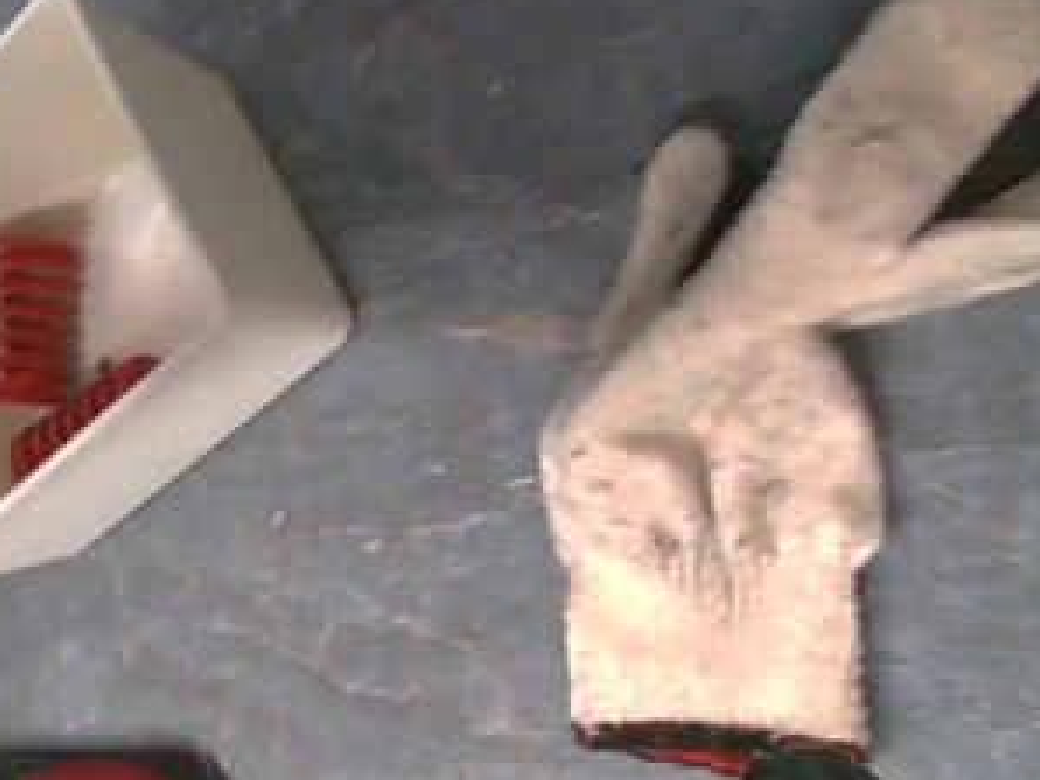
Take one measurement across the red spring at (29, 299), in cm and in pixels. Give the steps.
True size ≈ 5.0 cm
Edges: (22, 402), (34, 238)
Size in pixels = sqrt((34 - 22)^2 + (402 - 238)^2) = 164 px
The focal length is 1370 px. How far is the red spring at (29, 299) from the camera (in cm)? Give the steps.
Depth = focal length * true size / size in pixels = 1370 * 5.0 / 164 = 41.8 cm
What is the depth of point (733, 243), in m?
0.269
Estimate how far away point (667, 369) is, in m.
0.279
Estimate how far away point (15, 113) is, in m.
0.379
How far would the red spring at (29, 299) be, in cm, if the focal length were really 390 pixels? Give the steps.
Depth = focal length * true size / size in pixels = 390 * 5.0 / 164 = 11.9 cm
